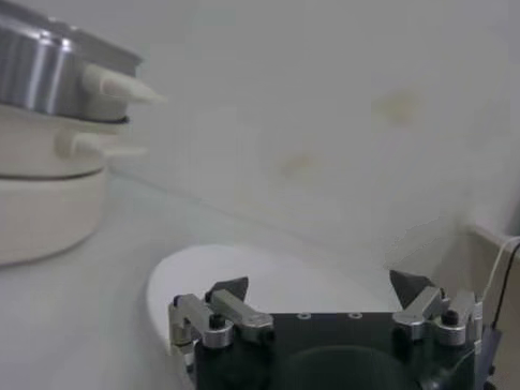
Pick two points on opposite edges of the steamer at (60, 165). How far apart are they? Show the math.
Actual size ≈ 21.7 cm
Edges: (60, 21), (60, 251)
Size in the image = 251 - 21 = 230 px
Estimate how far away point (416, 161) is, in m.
0.73
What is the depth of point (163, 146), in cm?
68.8
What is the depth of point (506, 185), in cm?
76.0
